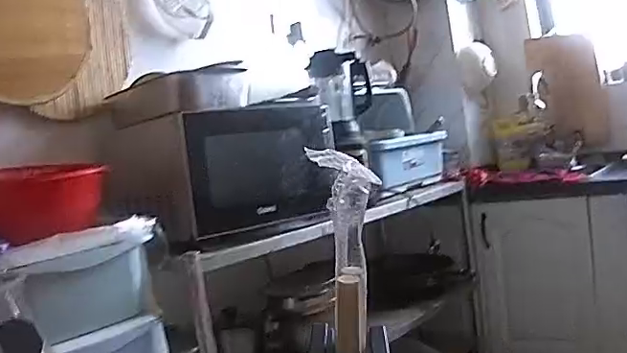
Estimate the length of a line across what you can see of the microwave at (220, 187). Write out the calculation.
Actual size ~ 25.5 cm
Edge pixels: (213, 109), (225, 235)
Size in pixels = sqrt((225 - 213)**2 + (235 - 109)**2) = 127 px
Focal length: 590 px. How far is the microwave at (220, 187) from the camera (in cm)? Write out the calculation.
Distance from the camera = focal length * actual size / size in pixels = 590 * 25.5 / 127 = 118.5 cm
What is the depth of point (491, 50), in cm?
238.1
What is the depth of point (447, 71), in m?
2.237
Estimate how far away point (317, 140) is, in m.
1.359
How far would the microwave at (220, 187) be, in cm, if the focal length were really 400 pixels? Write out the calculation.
Distance from the camera = focal length * actual size / size in pixels = 400 * 25.5 / 127 = 80.3 cm
